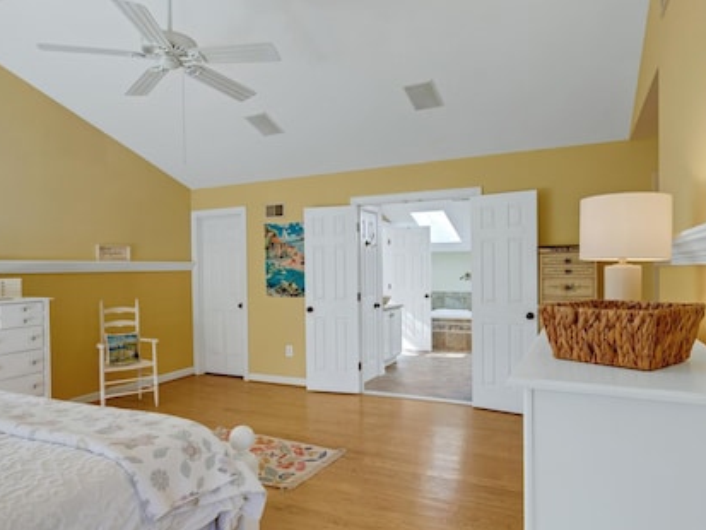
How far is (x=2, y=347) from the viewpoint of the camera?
368 cm

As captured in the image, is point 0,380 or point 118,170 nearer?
point 0,380

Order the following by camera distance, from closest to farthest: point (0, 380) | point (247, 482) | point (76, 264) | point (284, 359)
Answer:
point (247, 482) → point (0, 380) → point (76, 264) → point (284, 359)

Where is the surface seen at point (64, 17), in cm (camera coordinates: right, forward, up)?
(-202, 344, 172)

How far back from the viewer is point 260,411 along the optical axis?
4.55m

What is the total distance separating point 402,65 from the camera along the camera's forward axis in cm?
364

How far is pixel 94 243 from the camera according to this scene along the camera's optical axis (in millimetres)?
4894

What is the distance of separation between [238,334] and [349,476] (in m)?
3.22

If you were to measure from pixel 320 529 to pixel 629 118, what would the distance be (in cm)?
373

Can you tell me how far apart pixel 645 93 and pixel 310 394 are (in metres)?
3.89

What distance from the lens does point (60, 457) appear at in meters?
1.51

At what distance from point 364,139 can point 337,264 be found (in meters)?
1.31

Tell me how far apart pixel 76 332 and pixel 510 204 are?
14.0ft

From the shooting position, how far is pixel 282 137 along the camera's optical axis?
15.8 feet

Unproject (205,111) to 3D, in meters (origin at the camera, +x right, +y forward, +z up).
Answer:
(-1.34, 4.50, 1.38)

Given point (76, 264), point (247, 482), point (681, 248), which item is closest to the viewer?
point (681, 248)

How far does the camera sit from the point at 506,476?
10.2 ft

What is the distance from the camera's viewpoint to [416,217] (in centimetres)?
762

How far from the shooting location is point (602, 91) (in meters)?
3.71

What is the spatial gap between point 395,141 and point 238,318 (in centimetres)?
288

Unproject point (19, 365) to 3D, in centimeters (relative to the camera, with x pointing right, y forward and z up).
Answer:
(-263, 379, -79)

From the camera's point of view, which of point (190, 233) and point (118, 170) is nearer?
point (118, 170)
